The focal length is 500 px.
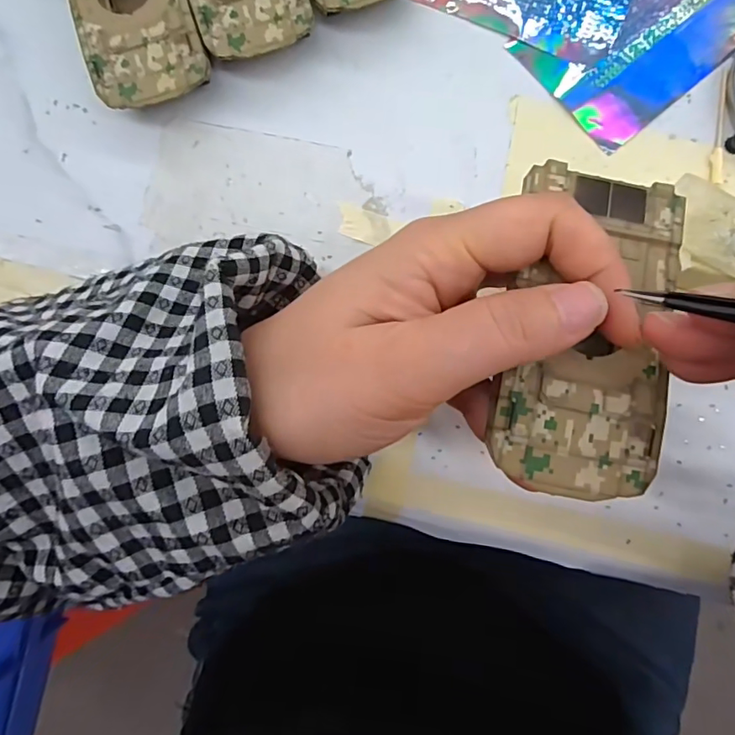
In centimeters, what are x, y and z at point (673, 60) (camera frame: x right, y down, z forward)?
(14.7, -14.8, 21.1)

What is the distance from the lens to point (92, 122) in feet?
0.781

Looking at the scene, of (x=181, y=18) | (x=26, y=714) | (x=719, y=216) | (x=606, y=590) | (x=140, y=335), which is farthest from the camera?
(x=26, y=714)

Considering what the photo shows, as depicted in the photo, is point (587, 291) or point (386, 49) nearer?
point (587, 291)

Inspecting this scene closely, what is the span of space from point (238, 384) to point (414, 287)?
52mm

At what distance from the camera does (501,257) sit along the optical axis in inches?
5.37

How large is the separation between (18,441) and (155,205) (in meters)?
0.121

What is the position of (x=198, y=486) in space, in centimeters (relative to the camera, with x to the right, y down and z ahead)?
(-4.6, 3.1, 15.0)

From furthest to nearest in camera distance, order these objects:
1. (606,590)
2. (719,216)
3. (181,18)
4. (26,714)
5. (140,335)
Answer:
1. (26,714)
2. (606,590)
3. (181,18)
4. (719,216)
5. (140,335)

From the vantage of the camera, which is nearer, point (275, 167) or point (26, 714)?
point (275, 167)

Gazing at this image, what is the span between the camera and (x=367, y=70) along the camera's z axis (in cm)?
22.4

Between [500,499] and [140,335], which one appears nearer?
[140,335]

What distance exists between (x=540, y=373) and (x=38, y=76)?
0.892ft

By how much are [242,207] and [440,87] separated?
0.111m

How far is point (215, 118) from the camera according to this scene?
0.233m

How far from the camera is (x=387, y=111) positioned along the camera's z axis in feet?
0.739

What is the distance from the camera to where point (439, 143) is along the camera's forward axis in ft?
0.738

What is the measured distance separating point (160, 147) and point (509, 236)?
184 mm

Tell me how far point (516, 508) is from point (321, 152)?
0.186 meters

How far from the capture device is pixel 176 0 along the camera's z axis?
20.9cm

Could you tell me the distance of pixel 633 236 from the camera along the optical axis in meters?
0.146

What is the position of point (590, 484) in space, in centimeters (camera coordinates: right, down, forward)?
(6.5, 3.2, 14.8)

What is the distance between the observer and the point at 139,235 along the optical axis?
23.7 cm
